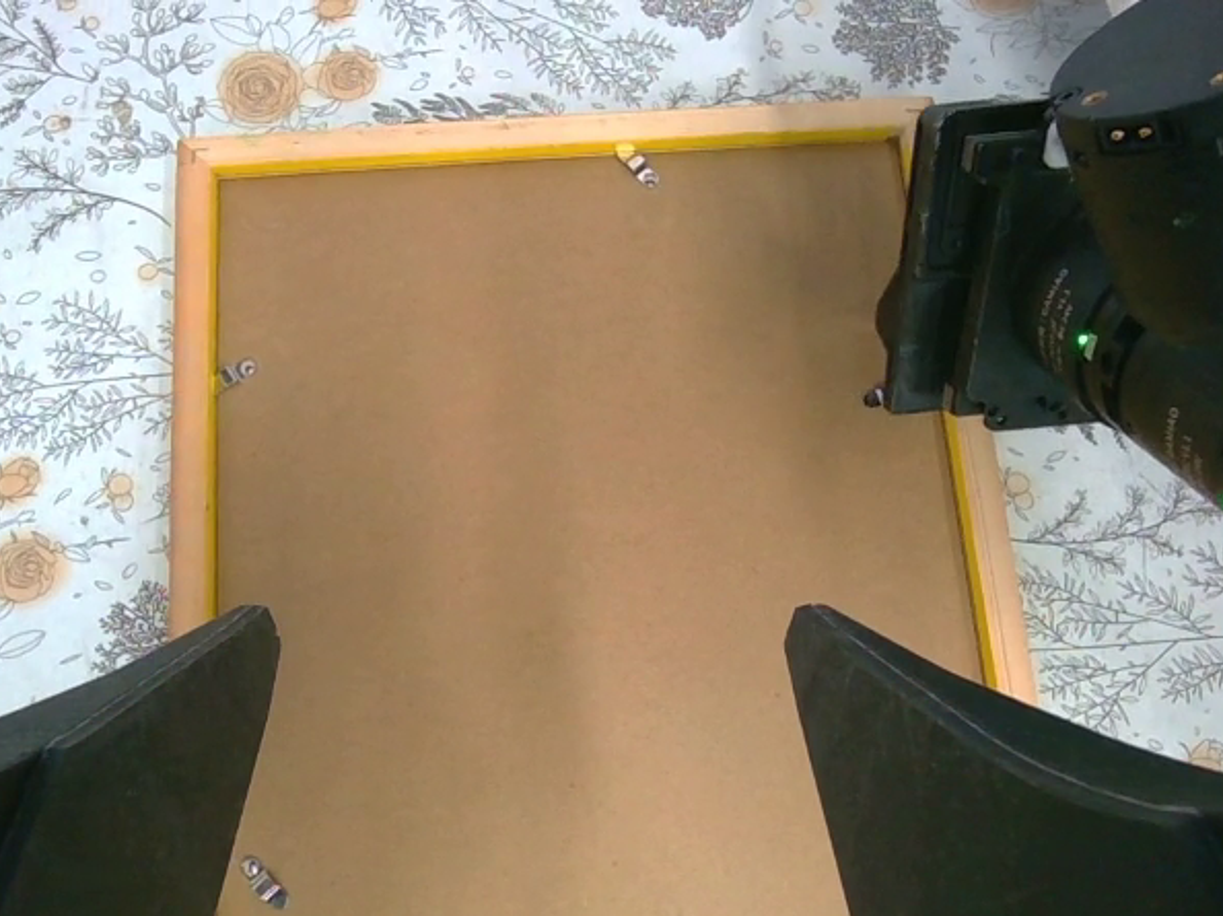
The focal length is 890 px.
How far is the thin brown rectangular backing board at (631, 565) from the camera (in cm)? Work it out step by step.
True size ≈ 31.0 cm
Edge pixels: (219, 567), (963, 564)
Size in pixels = sqrt((963 - 219)^2 + (567 - 564)^2) = 744 px
Depth = focal length * true size / size in pixels = 890 * 31.0 / 744 = 37.1 cm
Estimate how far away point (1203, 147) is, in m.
0.150
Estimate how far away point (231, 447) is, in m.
0.376
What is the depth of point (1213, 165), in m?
0.151
